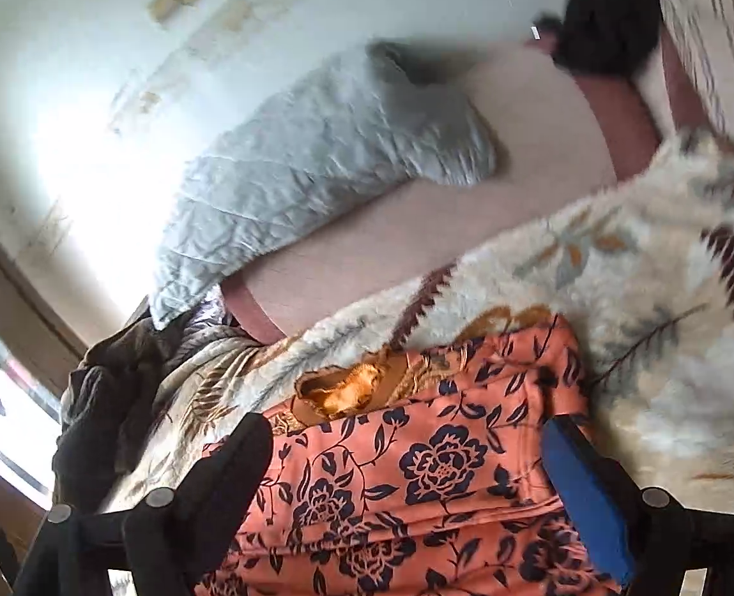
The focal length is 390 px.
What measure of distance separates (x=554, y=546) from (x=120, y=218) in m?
1.15

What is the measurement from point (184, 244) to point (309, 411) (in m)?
0.34

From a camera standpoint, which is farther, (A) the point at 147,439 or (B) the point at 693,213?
(A) the point at 147,439

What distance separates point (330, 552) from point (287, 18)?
0.86 metres

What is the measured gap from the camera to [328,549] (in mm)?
287

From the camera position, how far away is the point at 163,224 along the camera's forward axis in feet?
2.20

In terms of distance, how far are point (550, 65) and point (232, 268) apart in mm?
577

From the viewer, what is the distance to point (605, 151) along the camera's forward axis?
454 millimetres

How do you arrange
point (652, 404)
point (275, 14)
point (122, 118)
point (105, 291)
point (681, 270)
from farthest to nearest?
point (105, 291), point (122, 118), point (275, 14), point (681, 270), point (652, 404)

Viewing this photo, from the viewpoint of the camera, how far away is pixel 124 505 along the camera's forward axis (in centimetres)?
53.1

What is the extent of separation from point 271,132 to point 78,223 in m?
0.81

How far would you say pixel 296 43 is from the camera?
659mm

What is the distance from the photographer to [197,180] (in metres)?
0.67

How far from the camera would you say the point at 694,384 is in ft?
0.71

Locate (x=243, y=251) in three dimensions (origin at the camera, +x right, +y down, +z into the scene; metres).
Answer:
(-0.182, -0.069, 0.554)

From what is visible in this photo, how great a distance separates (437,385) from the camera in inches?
14.52

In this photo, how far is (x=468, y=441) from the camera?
0.978 ft

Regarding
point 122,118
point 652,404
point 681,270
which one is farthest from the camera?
point 122,118

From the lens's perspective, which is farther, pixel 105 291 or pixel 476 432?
pixel 105 291

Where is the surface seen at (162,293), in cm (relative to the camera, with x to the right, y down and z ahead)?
(-35.3, -0.9, 61.3)

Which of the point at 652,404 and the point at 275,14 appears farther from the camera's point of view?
the point at 275,14

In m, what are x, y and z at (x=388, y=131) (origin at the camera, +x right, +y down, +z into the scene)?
(0.024, -0.207, 0.456)

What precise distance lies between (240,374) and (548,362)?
508mm
